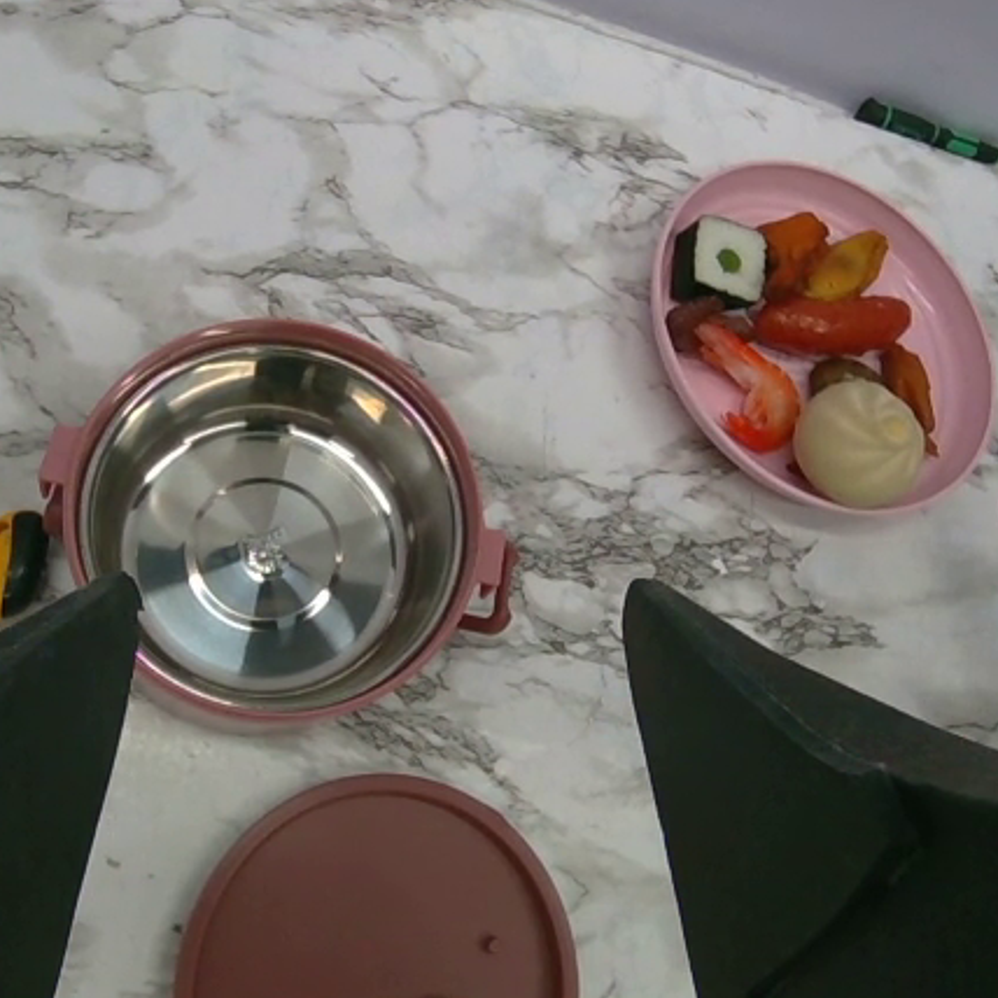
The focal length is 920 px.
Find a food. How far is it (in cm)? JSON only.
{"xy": [861, 439], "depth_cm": 40.5}
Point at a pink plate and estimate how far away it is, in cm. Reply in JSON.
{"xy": [763, 192], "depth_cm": 49.6}
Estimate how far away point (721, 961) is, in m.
0.103
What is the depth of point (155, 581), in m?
0.356
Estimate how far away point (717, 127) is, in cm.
52.5
